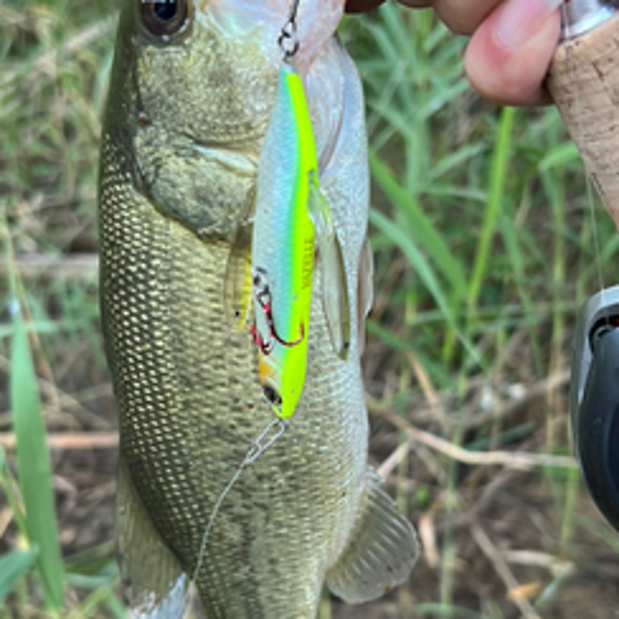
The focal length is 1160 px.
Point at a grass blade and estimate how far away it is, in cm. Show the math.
Pixel: (34, 465)
Edges: (16, 313), (57, 605)
Size in pixels = √((57 - 16)² + (605 - 313)²) = 295 px
Physical size ≈ 8.3 cm
Distance = focal length · physical size / size in pixels = 1160 · 8.3 / 295 = 32.6 cm
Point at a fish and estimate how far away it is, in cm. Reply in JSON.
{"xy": [191, 318], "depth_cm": 27.0}
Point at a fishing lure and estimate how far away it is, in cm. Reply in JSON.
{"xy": [293, 239], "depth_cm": 22.2}
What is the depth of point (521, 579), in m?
0.46
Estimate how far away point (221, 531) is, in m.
0.29
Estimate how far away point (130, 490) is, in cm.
29.9
